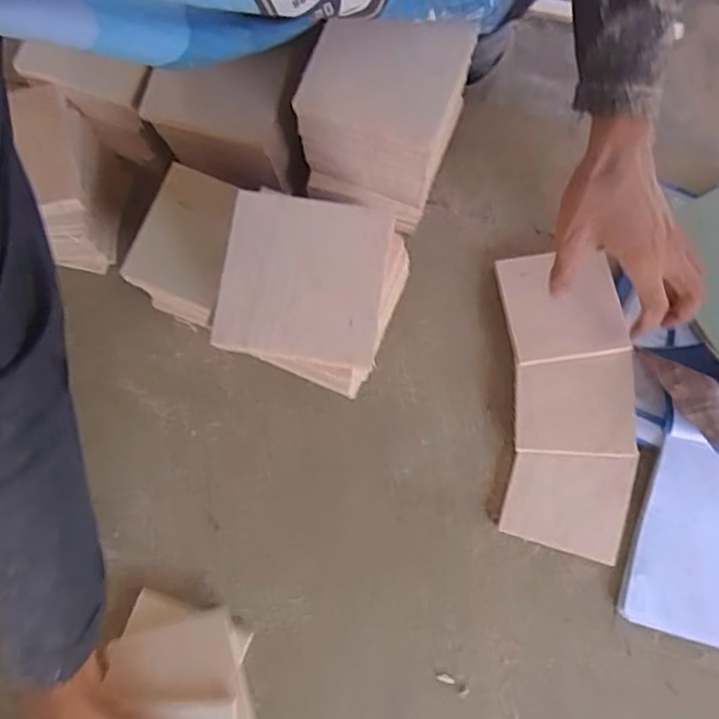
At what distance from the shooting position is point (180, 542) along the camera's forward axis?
549 mm

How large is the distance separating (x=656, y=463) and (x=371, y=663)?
0.971ft

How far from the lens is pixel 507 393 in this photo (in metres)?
0.571

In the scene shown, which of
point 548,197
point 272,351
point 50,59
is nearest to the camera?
point 272,351

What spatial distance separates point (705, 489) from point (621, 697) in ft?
0.611

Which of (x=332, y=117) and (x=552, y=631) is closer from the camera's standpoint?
(x=332, y=117)

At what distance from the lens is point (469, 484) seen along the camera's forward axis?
1.820ft

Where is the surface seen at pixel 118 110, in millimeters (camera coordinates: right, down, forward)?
(-200, -207, 526)

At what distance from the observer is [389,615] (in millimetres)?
538

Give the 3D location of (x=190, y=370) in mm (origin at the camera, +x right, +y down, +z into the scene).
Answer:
(-154, 10, 579)

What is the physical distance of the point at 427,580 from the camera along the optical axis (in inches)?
21.29

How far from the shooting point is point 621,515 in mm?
541

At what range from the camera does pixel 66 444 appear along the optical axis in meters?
0.429

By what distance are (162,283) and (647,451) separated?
43.1 centimetres

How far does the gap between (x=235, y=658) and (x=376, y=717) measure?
0.414 ft

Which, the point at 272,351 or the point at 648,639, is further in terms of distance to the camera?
the point at 648,639

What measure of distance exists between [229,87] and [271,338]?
22.7 cm

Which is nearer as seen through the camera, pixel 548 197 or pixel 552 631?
pixel 552 631

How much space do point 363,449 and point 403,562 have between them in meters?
0.103

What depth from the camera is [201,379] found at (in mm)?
576

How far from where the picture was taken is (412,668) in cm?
52.9

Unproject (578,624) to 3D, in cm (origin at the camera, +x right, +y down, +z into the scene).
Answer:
(18.4, 22.2, 53.1)

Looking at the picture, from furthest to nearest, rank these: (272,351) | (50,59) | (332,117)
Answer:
1. (50,59)
2. (332,117)
3. (272,351)
